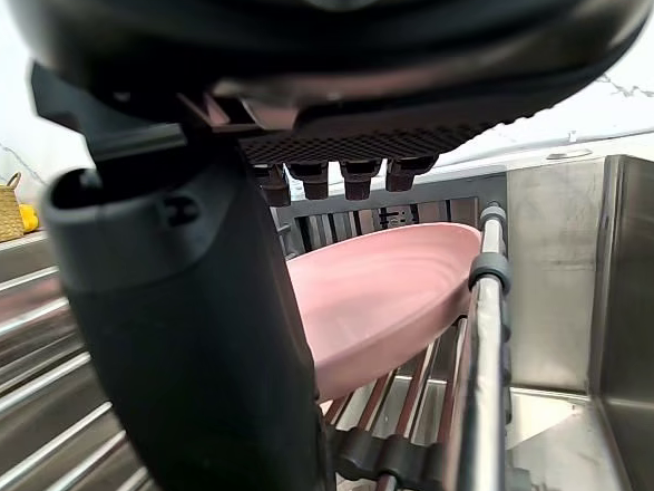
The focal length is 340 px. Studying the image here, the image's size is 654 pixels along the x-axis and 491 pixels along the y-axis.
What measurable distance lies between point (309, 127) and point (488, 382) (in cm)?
5.7

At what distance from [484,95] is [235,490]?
79 mm

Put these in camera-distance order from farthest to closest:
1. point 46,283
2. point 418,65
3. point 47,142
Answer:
point 47,142 > point 46,283 > point 418,65

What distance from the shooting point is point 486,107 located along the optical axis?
0.185 ft

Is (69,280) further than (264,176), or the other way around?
(264,176)

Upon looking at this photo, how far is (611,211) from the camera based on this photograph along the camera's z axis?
0.746 ft

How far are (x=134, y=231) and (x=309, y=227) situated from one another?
304 millimetres

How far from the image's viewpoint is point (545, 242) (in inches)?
9.78

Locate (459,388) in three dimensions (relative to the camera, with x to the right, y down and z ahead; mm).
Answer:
(25, 27, 62)

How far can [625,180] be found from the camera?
21.5 centimetres

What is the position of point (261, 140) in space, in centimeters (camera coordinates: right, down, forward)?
(-1.3, -2.1, 6.7)

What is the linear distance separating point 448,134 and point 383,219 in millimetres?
245

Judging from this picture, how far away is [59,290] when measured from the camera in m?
0.223

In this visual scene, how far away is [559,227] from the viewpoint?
0.243 meters

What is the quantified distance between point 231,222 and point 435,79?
0.037 m

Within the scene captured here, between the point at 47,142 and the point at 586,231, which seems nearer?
the point at 586,231

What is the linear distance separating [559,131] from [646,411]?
0.270 m

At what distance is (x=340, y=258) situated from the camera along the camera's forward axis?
0.850 feet

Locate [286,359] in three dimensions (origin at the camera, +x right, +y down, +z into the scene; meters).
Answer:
(-0.008, 0.023, 0.066)

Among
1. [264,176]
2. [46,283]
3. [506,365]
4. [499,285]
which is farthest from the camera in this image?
[46,283]

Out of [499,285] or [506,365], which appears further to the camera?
[499,285]

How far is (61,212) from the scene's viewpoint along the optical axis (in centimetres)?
4.6

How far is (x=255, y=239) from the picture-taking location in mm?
60
